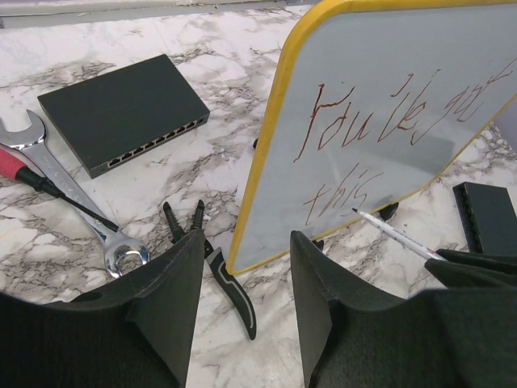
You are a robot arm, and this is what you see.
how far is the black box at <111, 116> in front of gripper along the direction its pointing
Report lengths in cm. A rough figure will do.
22 cm
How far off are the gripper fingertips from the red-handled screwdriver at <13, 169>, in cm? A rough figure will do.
29 cm
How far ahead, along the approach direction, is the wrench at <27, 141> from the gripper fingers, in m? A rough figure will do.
0.18 m
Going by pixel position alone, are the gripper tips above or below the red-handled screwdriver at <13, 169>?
Below
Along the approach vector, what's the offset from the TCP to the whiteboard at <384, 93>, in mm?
104 mm
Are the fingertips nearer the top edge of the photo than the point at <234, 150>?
No
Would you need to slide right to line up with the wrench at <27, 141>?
No
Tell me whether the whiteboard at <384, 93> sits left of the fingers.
No
